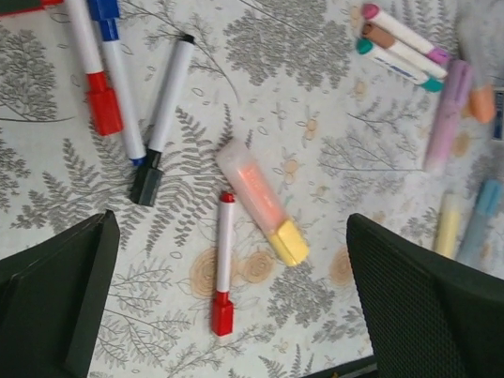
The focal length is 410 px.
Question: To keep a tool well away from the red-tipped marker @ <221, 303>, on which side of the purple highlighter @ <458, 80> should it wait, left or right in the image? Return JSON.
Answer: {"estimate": "right"}

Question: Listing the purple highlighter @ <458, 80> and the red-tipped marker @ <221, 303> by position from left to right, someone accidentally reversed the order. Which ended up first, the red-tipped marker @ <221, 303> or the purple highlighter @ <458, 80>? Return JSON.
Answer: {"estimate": "the purple highlighter"}

